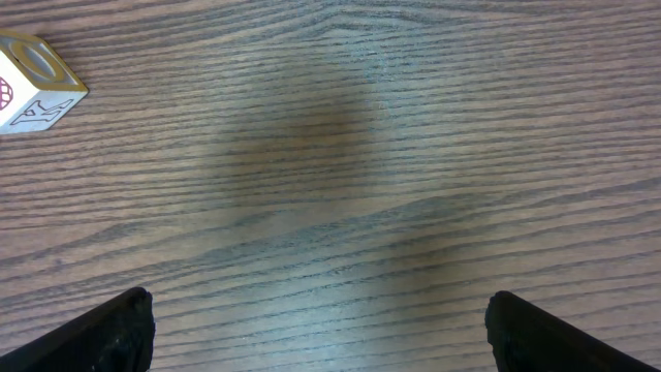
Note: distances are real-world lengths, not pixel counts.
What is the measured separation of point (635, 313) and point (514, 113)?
13.0 centimetres

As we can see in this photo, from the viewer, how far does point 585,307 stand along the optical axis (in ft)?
0.579

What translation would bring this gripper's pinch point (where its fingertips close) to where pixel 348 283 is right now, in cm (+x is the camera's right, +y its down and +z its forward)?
(1.1, 1.7, 8.1)

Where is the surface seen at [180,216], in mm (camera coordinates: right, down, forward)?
(-74, 16, 169)

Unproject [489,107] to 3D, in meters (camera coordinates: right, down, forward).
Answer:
(0.074, -0.035, 0.154)

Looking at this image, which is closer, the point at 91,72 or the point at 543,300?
the point at 91,72

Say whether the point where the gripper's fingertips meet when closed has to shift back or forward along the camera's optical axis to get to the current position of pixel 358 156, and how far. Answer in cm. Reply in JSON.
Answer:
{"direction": "forward", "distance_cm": 6.5}

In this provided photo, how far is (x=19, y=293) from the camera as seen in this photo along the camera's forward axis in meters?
0.181

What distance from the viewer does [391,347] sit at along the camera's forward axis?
18.5 centimetres

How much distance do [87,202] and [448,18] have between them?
0.636 ft

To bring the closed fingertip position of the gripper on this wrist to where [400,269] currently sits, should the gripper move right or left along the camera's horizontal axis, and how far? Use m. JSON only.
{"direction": "right", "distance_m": 0.038}

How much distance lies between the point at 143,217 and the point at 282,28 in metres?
0.115

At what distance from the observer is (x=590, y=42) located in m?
0.146

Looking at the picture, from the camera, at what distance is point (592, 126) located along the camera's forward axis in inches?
6.09

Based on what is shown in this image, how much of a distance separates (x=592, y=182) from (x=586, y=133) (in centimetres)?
2.4

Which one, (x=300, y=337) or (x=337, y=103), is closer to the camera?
(x=337, y=103)

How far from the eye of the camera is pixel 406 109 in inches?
6.08

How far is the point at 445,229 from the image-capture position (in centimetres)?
16.8

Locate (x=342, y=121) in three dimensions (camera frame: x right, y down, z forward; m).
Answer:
(0.007, -0.029, 0.156)

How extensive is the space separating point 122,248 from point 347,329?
0.416 ft

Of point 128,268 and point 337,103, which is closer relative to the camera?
point 337,103

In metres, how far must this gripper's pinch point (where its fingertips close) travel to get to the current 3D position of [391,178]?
0.083

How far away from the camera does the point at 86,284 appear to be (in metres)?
0.179

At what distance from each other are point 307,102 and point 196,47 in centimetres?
5.5

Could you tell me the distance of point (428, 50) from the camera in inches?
5.84
